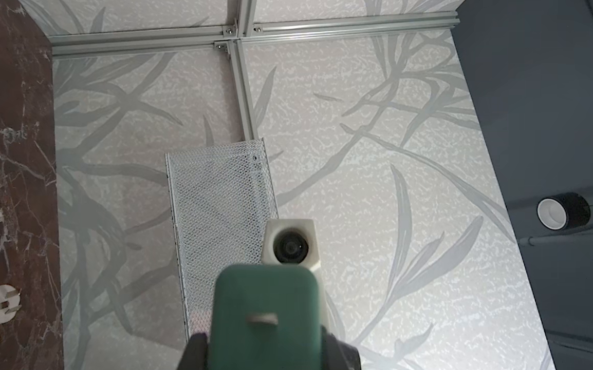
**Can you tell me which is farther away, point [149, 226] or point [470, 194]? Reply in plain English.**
Point [470, 194] is deeper.

